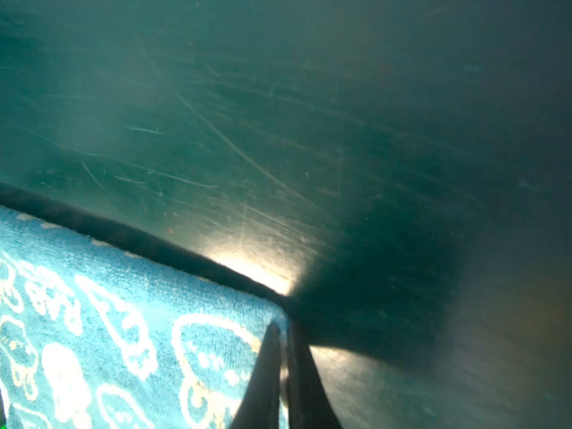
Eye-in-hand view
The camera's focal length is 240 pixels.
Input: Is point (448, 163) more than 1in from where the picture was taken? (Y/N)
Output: Y
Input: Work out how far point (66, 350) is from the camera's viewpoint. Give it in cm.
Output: about 14.8cm
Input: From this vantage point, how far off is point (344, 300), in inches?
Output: about 3.4in
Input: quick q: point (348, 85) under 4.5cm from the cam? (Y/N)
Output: N
